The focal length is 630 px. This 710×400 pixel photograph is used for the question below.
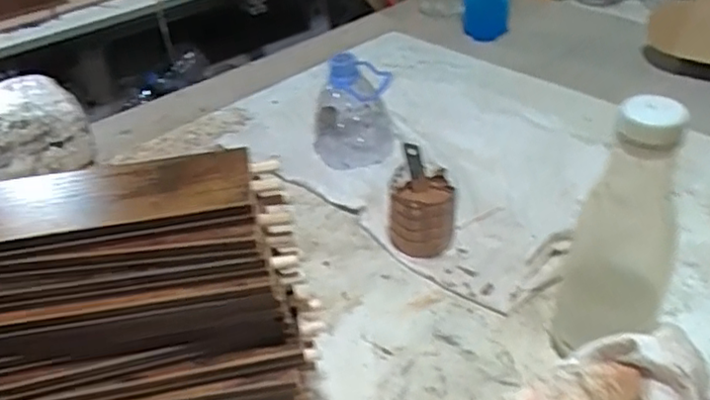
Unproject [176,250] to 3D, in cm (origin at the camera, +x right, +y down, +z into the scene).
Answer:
(-10.3, 2.9, 36.5)

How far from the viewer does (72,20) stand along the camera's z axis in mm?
1463

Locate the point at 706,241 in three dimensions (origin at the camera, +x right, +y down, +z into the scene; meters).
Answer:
(0.343, 0.040, 0.617)

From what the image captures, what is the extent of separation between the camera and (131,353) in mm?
399

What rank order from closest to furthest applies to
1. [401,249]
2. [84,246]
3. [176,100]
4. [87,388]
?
[84,246] → [87,388] → [401,249] → [176,100]

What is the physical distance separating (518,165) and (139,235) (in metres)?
0.466

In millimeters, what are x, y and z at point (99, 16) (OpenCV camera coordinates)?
(-607, -436, 1500)

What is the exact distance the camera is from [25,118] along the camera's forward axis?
2.580 ft

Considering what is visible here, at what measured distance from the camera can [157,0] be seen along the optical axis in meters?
1.547

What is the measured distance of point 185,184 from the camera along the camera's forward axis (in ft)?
1.264

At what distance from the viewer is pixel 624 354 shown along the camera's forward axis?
17.88 inches

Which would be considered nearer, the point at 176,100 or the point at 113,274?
the point at 113,274

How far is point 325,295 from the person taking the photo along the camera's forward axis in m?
0.610

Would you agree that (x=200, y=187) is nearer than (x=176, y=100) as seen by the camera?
Yes

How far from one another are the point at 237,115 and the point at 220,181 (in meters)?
0.557

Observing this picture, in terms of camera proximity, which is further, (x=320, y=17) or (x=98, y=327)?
(x=320, y=17)

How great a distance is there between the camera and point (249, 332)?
1.335 ft

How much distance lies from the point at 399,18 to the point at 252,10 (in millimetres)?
684

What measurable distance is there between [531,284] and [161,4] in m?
1.309

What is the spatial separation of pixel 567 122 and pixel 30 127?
657mm

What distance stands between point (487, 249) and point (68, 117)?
557 mm

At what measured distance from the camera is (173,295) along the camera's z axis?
0.375 metres

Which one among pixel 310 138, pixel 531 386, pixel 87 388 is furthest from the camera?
pixel 310 138
